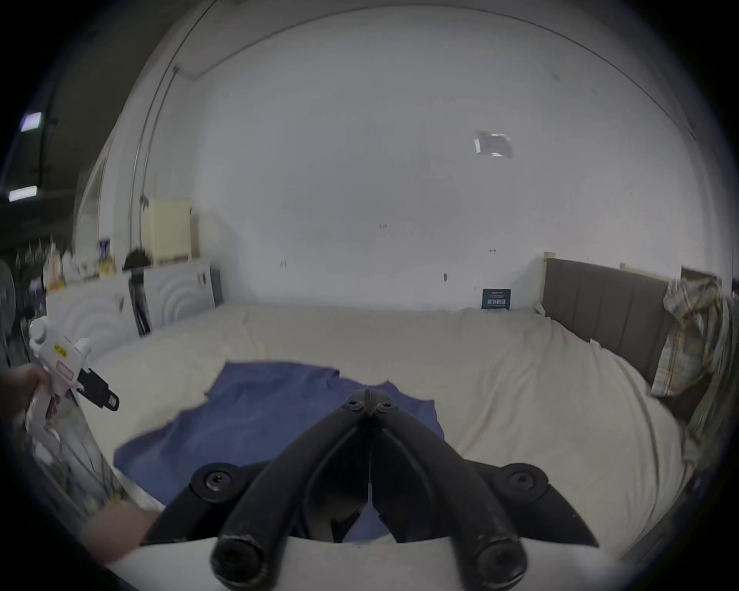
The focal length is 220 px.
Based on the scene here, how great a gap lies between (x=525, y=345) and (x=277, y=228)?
1.45 meters

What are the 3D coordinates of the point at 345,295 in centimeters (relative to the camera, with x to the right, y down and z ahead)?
(-14.0, -0.3, 128.9)

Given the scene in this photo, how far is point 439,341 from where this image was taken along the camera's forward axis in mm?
757

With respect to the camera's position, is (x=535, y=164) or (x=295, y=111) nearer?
(x=535, y=164)

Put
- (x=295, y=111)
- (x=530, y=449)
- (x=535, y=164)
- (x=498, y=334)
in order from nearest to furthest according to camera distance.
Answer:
(x=530, y=449), (x=498, y=334), (x=535, y=164), (x=295, y=111)

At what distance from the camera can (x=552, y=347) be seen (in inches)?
22.65

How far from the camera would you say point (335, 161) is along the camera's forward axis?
44.69 inches

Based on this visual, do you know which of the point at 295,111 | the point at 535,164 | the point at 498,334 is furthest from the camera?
the point at 295,111

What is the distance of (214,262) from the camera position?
146.1 centimetres

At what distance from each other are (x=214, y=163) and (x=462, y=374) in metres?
2.14

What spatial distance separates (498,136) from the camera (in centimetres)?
91.2

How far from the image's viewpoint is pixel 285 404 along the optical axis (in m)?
0.43

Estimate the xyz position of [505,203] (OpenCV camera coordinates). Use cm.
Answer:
(76.3, -51.8, 100.1)

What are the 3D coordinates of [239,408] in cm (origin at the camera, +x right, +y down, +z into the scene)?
(-29.5, 25.6, 39.7)

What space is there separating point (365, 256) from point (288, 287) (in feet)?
1.78

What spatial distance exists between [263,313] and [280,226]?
56.9cm

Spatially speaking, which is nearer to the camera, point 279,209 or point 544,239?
point 544,239

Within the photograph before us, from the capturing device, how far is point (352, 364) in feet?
2.02

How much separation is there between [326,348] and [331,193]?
91.2 centimetres

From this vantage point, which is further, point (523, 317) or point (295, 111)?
point (295, 111)

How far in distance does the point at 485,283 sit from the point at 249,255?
5.014ft

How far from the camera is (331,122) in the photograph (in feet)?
3.54

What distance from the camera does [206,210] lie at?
138.6cm
